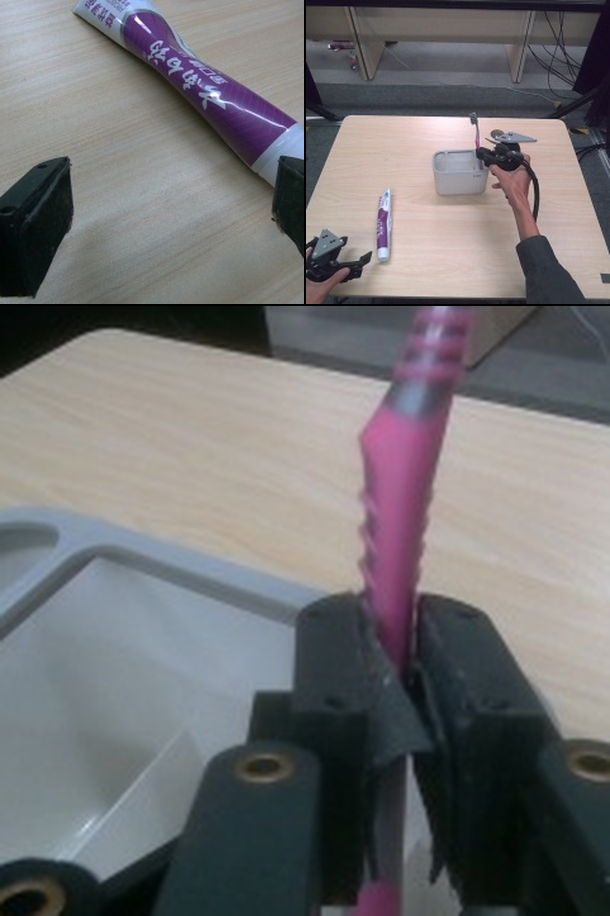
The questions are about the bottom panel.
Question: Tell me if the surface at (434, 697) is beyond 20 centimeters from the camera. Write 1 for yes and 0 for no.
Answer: 0

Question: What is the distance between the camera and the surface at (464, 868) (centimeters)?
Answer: Roughly 7.8 centimeters from the viewpoint.

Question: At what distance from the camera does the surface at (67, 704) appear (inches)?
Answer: 7.4 inches or so.

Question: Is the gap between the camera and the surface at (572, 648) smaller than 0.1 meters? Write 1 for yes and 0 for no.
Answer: 0

